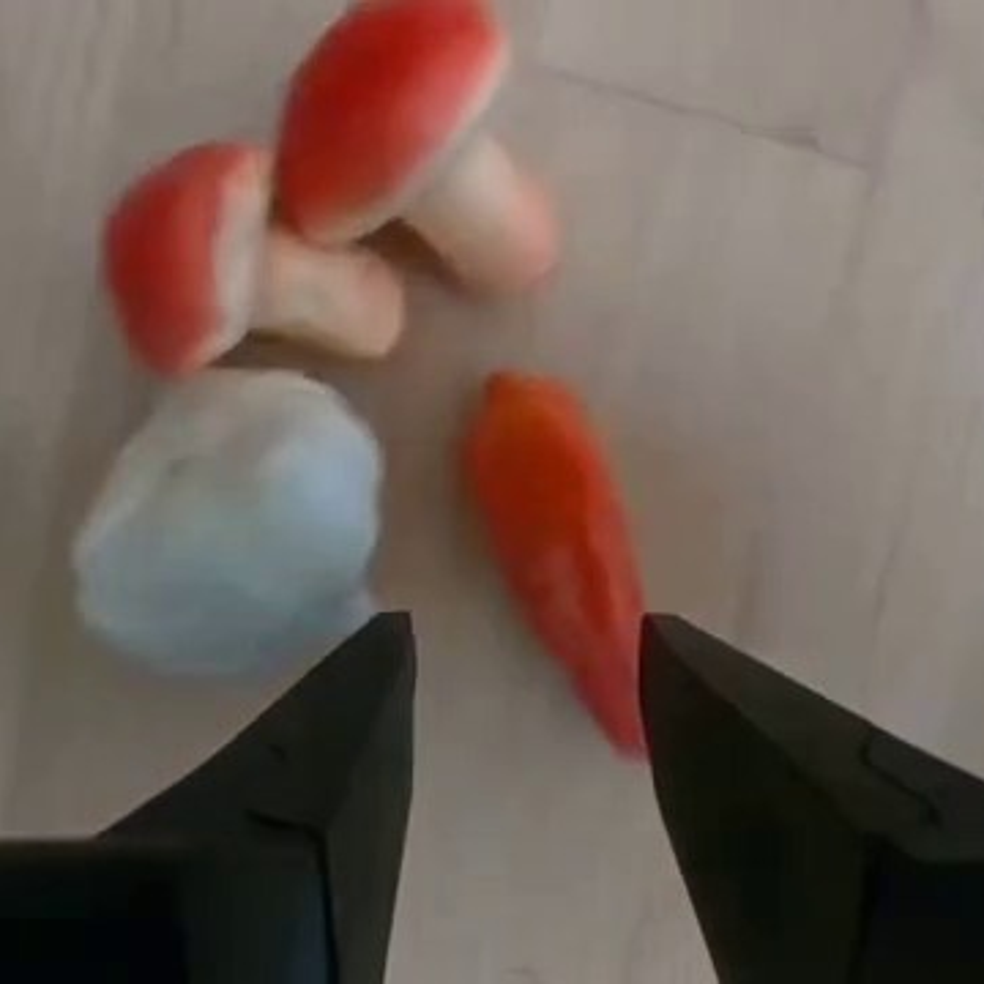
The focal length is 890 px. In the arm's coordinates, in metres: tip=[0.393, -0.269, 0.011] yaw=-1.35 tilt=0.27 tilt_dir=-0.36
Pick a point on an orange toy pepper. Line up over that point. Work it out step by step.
Orange toy pepper: at (539, 487)
Spot straight below the gripper: (501, 620)
Offset right in the picture: about 0.001 m
Offset up in the picture: about 0.019 m
Picture right, in the arm's axes = (cos(yaw), sin(yaw)) = (cos(-1.35), sin(-1.35)) = (0.219, -0.976)
Picture up, in the arm's axes = (-sin(yaw), cos(yaw)) = (0.976, 0.219)
Move = offset right * picture right + offset up * picture up = 0.001 * (0.219, -0.976) + 0.019 * (0.976, 0.219) = (0.019, 0.003) m
Goal = tip + move = (0.393, -0.269) + (0.019, 0.003) = (0.412, -0.266) m
Length of the move = sqrt(0.019^2 + 0.003^2) = 0.019 m
Lined up before moving (within 0.02 m)? 0.019 < 0.02, so yes
